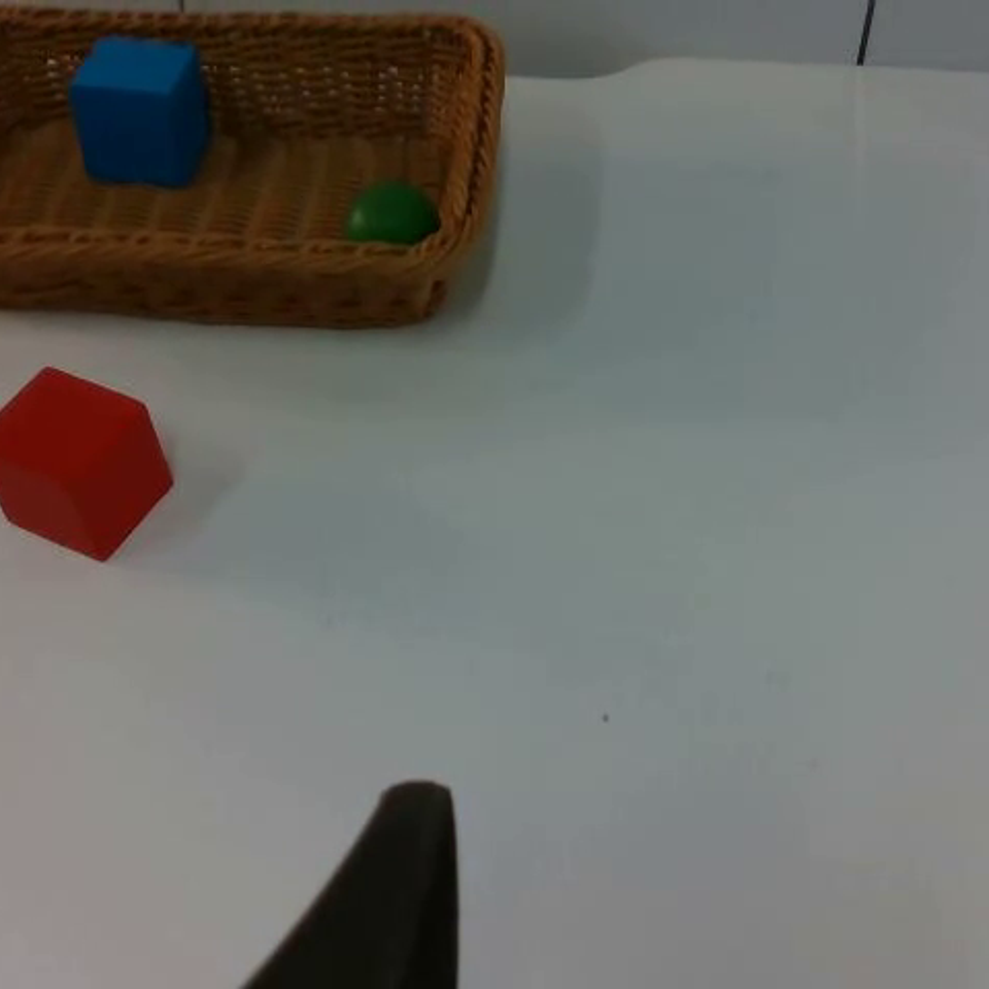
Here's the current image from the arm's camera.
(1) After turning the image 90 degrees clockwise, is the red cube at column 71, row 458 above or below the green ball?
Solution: above
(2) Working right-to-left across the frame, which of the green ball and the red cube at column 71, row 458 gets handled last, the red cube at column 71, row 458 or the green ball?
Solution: the red cube
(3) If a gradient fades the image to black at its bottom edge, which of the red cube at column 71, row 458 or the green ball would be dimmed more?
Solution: the red cube
